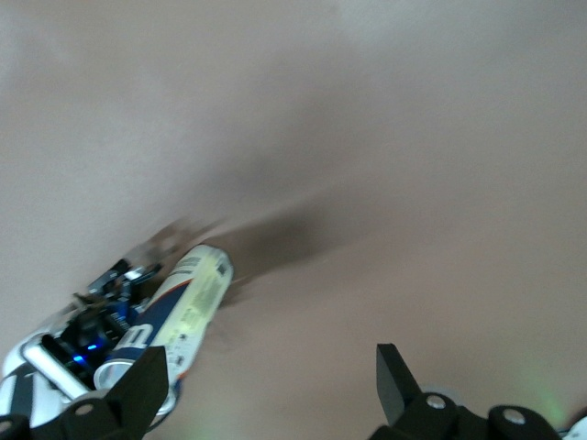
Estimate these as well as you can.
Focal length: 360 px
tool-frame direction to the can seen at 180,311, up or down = Down.
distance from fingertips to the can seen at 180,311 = 243 millimeters.
